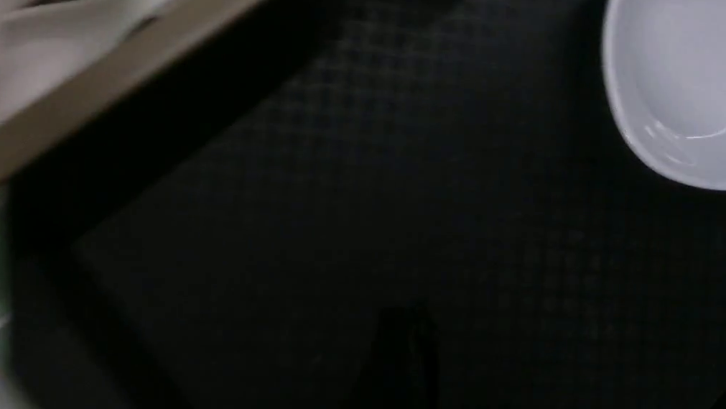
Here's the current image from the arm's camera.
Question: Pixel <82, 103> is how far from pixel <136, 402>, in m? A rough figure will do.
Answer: Just about 0.12 metres.

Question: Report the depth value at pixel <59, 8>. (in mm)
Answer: 240 millimetres from the camera.

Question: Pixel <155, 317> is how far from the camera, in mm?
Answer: Pixel <155, 317> sits about 277 millimetres away.

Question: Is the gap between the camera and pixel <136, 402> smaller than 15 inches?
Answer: yes

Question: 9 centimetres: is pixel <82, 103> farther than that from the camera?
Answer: yes

